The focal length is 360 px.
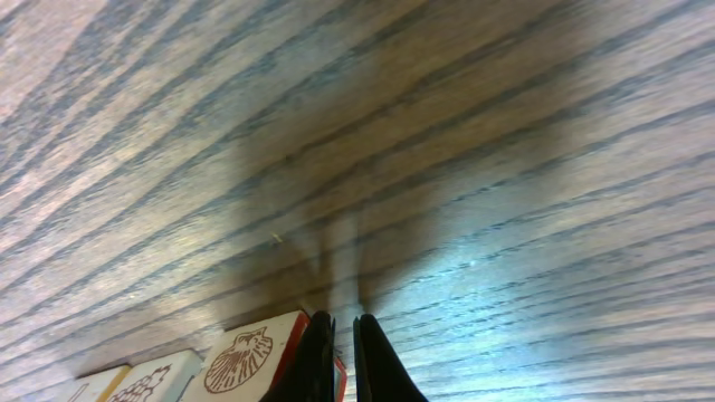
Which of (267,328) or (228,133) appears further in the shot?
(267,328)

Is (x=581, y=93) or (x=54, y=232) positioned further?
(x=54, y=232)

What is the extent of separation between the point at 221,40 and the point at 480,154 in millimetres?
59

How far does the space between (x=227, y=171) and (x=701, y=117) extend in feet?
0.322

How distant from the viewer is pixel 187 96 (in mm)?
80

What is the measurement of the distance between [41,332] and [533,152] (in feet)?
0.546

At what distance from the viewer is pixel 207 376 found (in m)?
0.095

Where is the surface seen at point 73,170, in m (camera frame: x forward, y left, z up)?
(0.093, 0.073, 0.008)

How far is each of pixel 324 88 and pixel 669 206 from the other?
7.7 centimetres

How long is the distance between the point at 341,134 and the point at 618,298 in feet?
0.257

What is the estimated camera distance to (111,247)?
10.4 cm

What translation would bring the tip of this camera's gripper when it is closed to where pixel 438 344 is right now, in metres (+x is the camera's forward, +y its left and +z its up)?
(0.008, -0.024, -0.007)

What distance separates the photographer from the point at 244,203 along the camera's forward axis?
0.091 metres

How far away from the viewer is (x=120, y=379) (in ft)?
0.405

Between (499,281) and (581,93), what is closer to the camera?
(581,93)

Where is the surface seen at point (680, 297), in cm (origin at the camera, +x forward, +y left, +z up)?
(8.5, -7.8, -2.3)

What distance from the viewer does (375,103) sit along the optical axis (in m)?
0.075

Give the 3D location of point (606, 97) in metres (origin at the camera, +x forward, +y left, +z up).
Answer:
(0.068, -0.048, 0.019)

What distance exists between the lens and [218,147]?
85 mm

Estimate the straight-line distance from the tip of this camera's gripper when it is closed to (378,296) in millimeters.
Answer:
11

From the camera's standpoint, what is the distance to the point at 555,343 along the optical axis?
9.7 cm

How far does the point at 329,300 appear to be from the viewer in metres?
0.101

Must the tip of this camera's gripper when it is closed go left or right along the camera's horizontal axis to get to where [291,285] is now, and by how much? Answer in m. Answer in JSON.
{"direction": "left", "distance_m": 0.017}

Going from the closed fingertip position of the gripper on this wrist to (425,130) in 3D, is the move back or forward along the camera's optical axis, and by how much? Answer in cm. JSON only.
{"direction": "back", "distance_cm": 1.9}

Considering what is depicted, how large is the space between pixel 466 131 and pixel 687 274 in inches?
2.46
